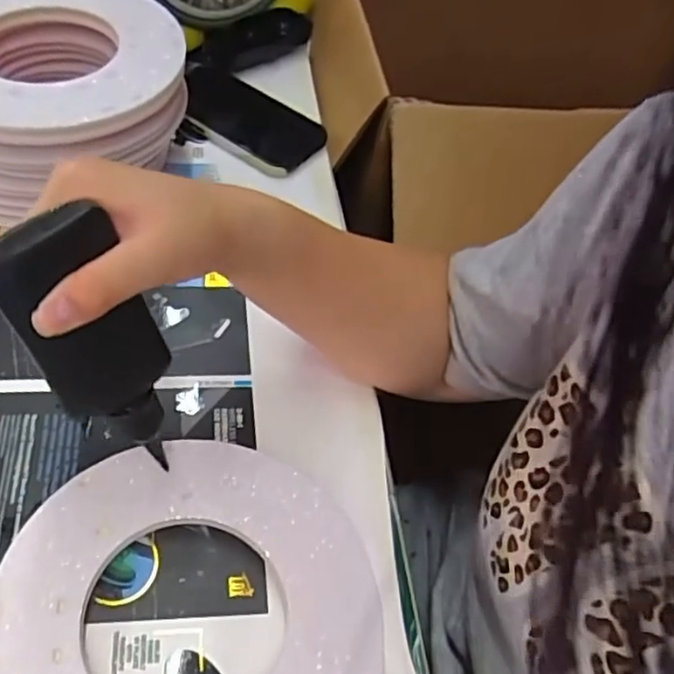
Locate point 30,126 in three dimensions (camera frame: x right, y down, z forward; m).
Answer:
(-0.193, -0.133, 0.392)

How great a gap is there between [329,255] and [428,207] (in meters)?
0.246

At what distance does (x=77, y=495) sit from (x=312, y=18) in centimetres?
56.0

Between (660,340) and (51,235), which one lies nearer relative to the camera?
(51,235)

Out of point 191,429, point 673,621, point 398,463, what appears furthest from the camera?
point 398,463

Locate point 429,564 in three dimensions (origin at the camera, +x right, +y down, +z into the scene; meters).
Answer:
(0.068, 0.172, 0.503)

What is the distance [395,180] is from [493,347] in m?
0.219

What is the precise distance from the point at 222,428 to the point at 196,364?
5.2 centimetres

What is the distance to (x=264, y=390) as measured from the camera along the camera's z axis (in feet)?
1.414

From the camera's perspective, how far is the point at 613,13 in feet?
3.192

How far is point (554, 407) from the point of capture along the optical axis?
13.02 inches

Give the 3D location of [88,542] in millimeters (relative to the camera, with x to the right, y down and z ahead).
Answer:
(-131, 109, 331)

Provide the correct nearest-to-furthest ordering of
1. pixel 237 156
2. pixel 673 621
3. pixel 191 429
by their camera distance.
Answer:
pixel 673 621
pixel 191 429
pixel 237 156

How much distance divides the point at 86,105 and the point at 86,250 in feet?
0.678

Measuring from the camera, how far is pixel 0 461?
1.205 ft

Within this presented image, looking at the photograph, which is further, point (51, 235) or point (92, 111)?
point (92, 111)

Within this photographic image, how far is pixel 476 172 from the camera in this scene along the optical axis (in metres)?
0.583

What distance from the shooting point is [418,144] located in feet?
1.821

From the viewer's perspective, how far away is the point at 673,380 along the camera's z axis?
0.936 ft

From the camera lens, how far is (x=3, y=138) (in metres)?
0.396

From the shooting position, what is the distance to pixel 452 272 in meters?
0.424

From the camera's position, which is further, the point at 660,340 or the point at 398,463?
the point at 398,463

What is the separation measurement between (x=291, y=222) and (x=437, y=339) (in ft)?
0.430
